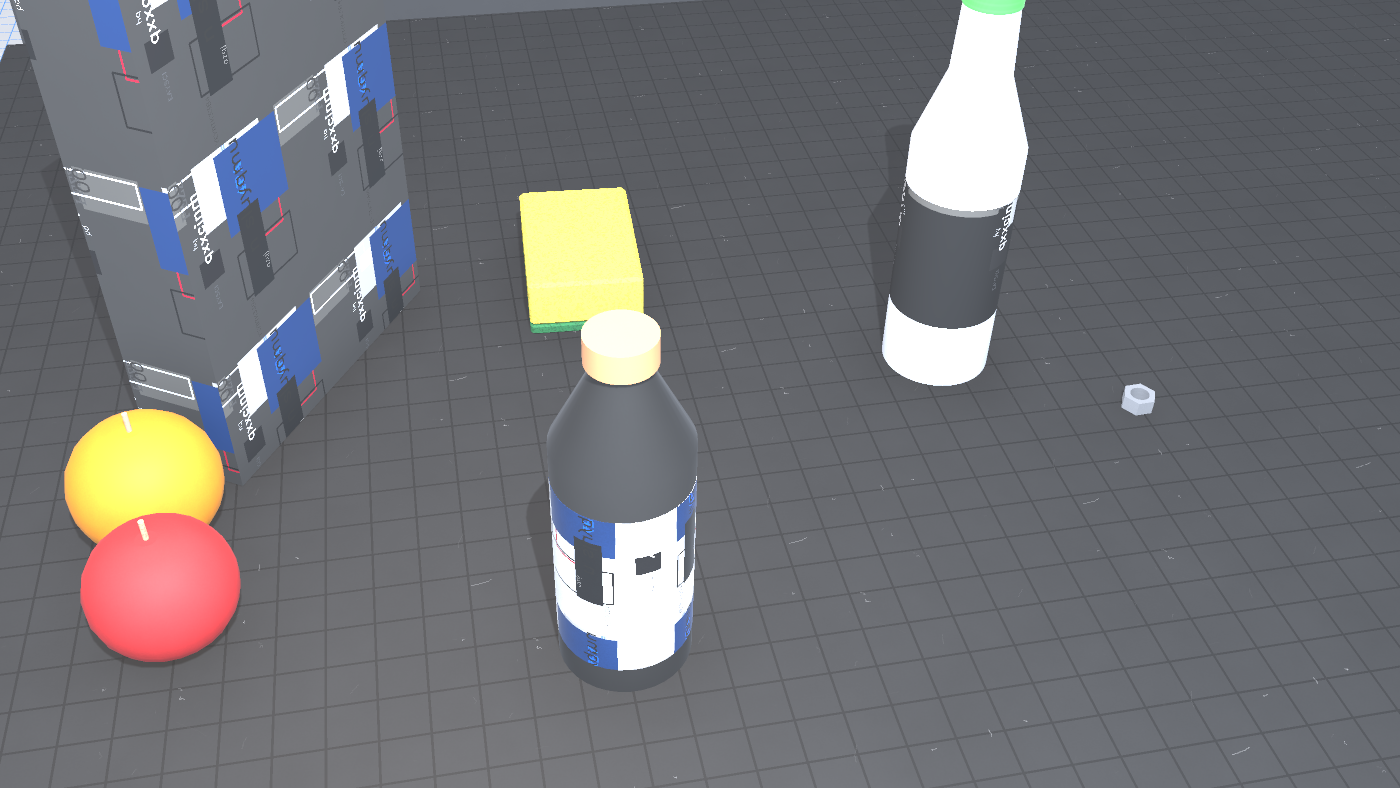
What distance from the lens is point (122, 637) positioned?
22.98 inches

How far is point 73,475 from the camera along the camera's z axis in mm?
631

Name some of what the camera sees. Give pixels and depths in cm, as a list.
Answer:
- nut [1138, 399]: 76.1 cm

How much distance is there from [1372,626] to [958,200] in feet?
0.925

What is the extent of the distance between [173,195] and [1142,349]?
533mm

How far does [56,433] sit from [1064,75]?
759 mm

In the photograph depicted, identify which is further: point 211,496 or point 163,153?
point 211,496

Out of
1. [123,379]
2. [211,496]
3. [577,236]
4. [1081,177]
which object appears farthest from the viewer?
[1081,177]

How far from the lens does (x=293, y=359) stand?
28.32 inches

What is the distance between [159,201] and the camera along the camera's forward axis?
1.960 ft

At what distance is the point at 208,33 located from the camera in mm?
593

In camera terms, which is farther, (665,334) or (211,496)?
(665,334)

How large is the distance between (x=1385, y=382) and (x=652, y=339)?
19.35 inches

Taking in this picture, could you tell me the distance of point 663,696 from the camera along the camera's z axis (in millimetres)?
609

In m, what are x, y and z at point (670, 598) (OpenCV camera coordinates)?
(-0.012, 0.086, 0.583)

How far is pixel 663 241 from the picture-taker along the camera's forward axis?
884 millimetres

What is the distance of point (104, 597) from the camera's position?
580 mm

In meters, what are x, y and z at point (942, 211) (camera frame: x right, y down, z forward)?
(0.124, -0.093, 0.710)
